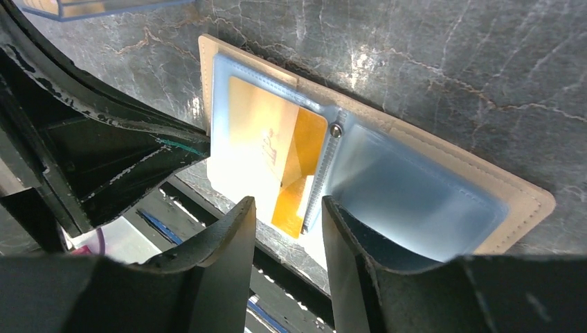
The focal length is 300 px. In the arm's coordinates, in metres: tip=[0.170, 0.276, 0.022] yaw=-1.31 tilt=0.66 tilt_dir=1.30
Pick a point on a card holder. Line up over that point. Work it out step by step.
Card holder: at (428, 194)
Going straight down, the gripper lands at: (299, 192)
Gap right in the picture ~ 0.059 m
Gap up in the picture ~ 0.022 m
Picture right, in the arm's axes = (cos(yaw), sin(yaw)) = (cos(-1.31), sin(-1.31)) = (0.258, -0.966)
Picture up, in the arm's axes = (-sin(yaw), cos(yaw)) = (0.966, 0.258)
Move = gap right * picture right + gap up * picture up = 0.059 * (0.258, -0.966) + 0.022 * (0.966, 0.258) = (0.036, -0.051) m
Goal = tip + move = (0.170, 0.276) + (0.036, -0.051) = (0.206, 0.225) m
Distance to move = sqrt(0.036**2 + (-0.051)**2) = 0.062 m
Already lined up (within 0.02 m)? 0.062 >= 0.02, so no
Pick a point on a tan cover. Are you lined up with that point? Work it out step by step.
Tan cover: at (529, 200)
Going straight down, the gripper lands at: (299, 192)
Gap right in the picture ~ 0.089 m
Gap up in the picture ~ 0.031 m, after correcting for the viewing angle (in raw pixels, the point is below the landing spot)
Picture right, in the arm's axes = (cos(yaw), sin(yaw)) = (cos(-1.31), sin(-1.31)) = (0.258, -0.966)
Picture up, in the arm's axes = (-sin(yaw), cos(yaw)) = (0.966, 0.258)
Move = gap right * picture right + gap up * picture up = 0.089 * (0.258, -0.966) + 0.031 * (0.966, 0.258) = (0.053, -0.078) m
Goal = tip + move = (0.170, 0.276) + (0.053, -0.078) = (0.223, 0.198) m
Distance to move = sqrt(0.053**2 + (-0.078)**2) = 0.094 m
Lined up (within 0.02 m)? 0.094 >= 0.02, so no
